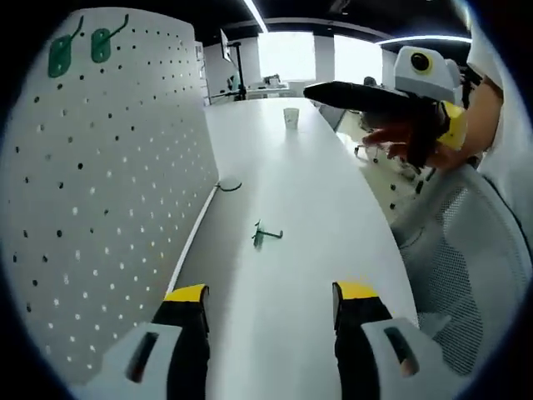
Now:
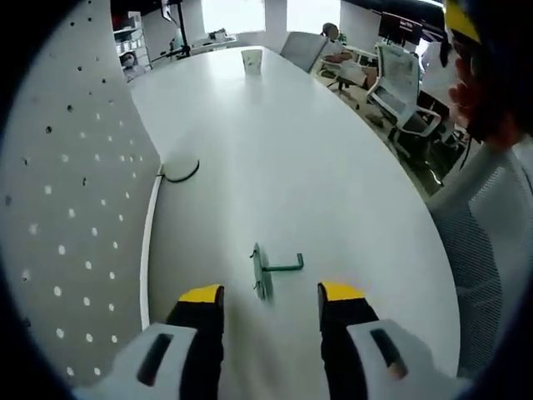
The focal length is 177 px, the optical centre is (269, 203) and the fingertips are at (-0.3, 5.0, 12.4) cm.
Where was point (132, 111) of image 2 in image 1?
[205, 131]
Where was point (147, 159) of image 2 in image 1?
[212, 172]
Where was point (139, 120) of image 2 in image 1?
[209, 140]
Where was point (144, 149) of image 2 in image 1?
[208, 164]
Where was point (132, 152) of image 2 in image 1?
[198, 163]
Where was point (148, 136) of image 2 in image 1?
[213, 154]
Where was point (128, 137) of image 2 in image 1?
[197, 152]
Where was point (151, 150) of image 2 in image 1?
[213, 165]
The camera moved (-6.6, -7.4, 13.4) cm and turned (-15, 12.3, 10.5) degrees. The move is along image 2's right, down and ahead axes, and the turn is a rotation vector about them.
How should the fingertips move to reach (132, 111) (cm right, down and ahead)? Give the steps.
Same point in image 1: (205, 131)
Lens distortion: too large to triangulate
Estimated depth: about 13.1 cm
Right of the camera: about -15.1 cm
Down from the camera: about -10.3 cm
From the fingertips = (right, down, depth) - fingertips = (-15.1, -10.3, 13.1) - (-0.3, 5.0, 12.4) = (-14.8, -15.3, 0.7) cm
Between the fingers? no
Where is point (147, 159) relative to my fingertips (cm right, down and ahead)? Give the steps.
Same point in image 1: (212, 172)
Lens distortion: too large to triangulate
Estimated depth: about 17.4 cm
Right of the camera: about -14.9 cm
Down from the camera: about -5.4 cm
From the fingertips = (right, down, depth) - fingertips = (-14.9, -5.4, 17.4) - (-0.3, 5.0, 12.4) = (-14.6, -10.4, 5.0) cm
Between the fingers? no
